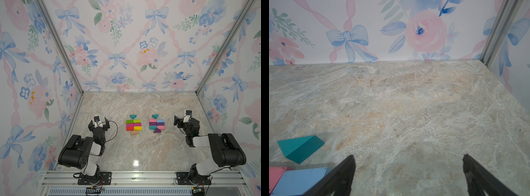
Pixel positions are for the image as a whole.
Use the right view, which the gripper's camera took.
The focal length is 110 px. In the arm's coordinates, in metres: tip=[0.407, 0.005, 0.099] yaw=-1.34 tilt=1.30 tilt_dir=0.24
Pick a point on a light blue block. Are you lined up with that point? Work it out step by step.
Light blue block: at (300, 179)
Spot straight below the gripper: (412, 186)
Gap right in the image ≈ -0.155 m
Gap up in the image ≈ 0.004 m
Image right, in the arm's axes = (cos(yaw), sin(yaw)) = (cos(-1.34), sin(-1.34)) = (0.229, -0.973)
Image up, in the arm's axes = (-sin(yaw), cos(yaw)) = (0.973, 0.229)
Move = gap right × image right + gap up × image up = -0.155 × (0.229, -0.973) + 0.004 × (0.973, 0.229) = (-0.032, 0.152) m
Goal = tip + move = (0.407, 0.005) + (-0.032, 0.152) = (0.375, 0.157) m
Length of the move = √((-0.032)² + 0.152²) = 0.155 m
Lined up (within 0.02 m)? 0.155 ≥ 0.02, so no
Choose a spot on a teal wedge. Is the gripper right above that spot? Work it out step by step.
Teal wedge: at (300, 148)
Spot straight below the gripper: (412, 186)
Gap right in the image ≈ -0.175 m
Gap up in the image ≈ 0.041 m
Image right, in the arm's axes = (cos(yaw), sin(yaw)) = (cos(-1.34), sin(-1.34)) = (0.229, -0.973)
Image up, in the arm's axes = (-sin(yaw), cos(yaw)) = (0.973, 0.229)
Move = gap right × image right + gap up × image up = -0.175 × (0.229, -0.973) + 0.041 × (0.973, 0.229) = (0.000, 0.180) m
Goal = tip + move = (0.407, 0.005) + (0.000, 0.180) = (0.407, 0.185) m
Length of the move = √(0.000² + 0.180²) = 0.180 m
Lined up (within 0.02 m)? 0.180 ≥ 0.02, so no
